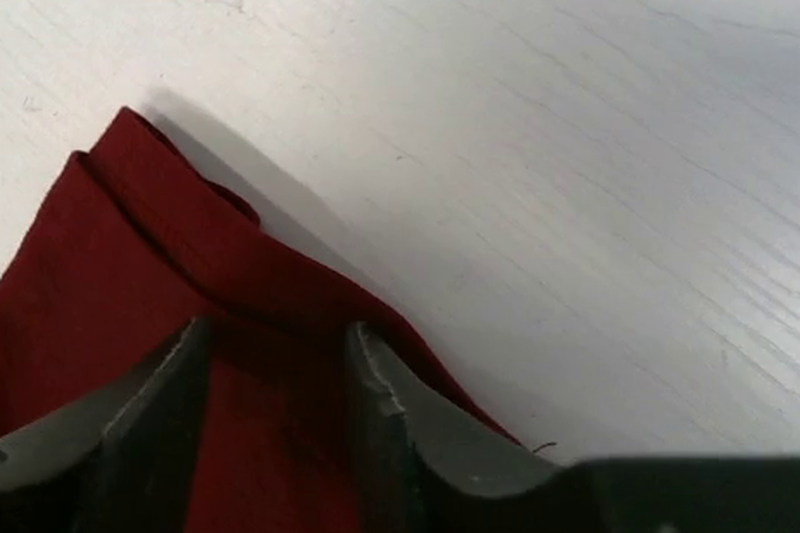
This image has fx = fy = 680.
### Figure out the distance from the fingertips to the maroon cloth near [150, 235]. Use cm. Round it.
~4 centimetres.

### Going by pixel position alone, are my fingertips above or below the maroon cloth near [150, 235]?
Below.

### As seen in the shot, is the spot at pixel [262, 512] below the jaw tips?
Yes.

